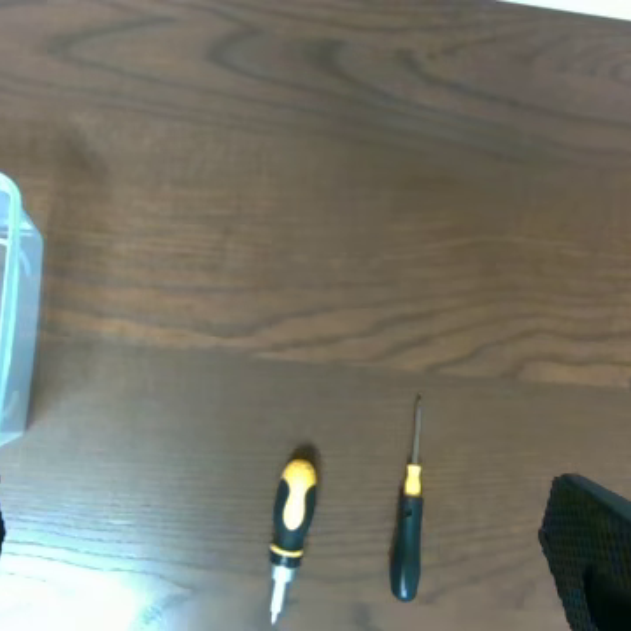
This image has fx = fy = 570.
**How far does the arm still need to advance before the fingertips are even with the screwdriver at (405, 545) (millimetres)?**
approx. 246 mm

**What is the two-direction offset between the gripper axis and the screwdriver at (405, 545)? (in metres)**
right by 0.104 m, down by 0.267 m

